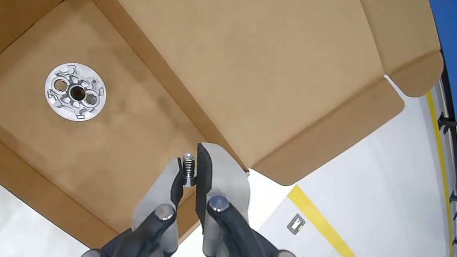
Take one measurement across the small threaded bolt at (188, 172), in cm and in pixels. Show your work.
Real size ≈ 2.0 cm
Edges: (188, 152), (189, 187)
Apparent size = sqrt((189 - 188)^2 + (187 - 152)^2) = 35 px
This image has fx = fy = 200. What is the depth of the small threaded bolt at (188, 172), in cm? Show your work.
Depth = focal length * real size / apparent size = 200 * 2.0 / 35 = 11.4 cm
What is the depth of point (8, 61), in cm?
21.7
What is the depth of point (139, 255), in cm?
6.7
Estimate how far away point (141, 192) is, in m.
0.29
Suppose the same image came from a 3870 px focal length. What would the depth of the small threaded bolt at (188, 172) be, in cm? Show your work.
Depth = focal length * real size / apparent size = 3870 * 2.0 / 35 = 221.1 cm
